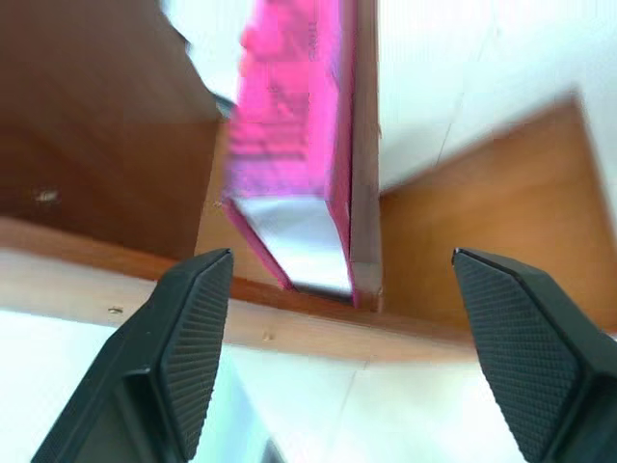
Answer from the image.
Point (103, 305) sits 147 millimetres from the camera.
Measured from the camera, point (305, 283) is 133 millimetres away.
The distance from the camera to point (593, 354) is 60 millimetres.
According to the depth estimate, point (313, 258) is 115 millimetres from the camera.
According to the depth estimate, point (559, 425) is 63 millimetres from the camera.
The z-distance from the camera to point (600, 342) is 62 millimetres.
